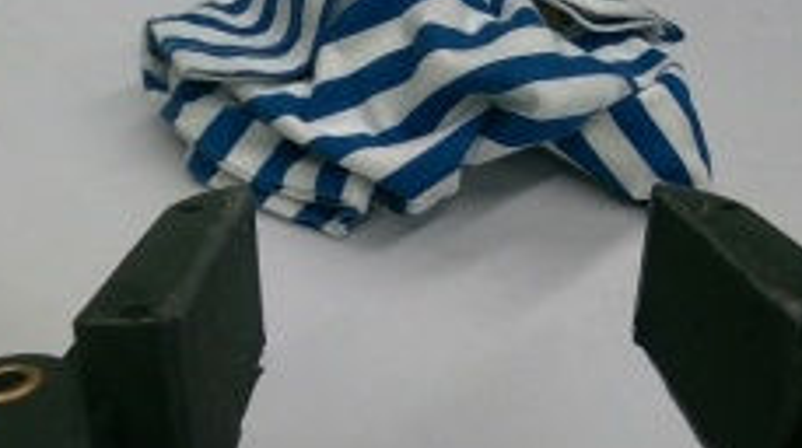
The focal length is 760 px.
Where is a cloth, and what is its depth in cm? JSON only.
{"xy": [401, 57], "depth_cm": 20.9}
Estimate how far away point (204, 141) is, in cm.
21.3
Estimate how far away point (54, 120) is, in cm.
23.5
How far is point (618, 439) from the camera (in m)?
0.186
